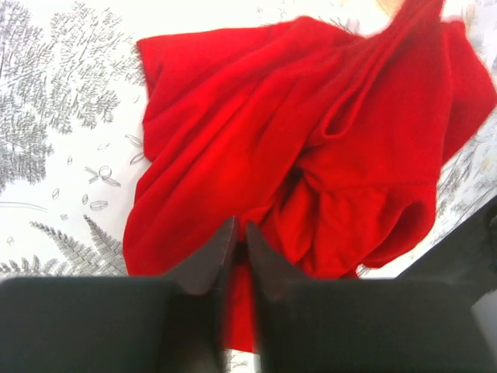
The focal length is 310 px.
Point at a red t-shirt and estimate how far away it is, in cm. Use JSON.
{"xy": [264, 155], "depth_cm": 15.7}
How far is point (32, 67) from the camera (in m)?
0.152
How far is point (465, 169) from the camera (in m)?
0.282
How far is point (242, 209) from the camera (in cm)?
15.6
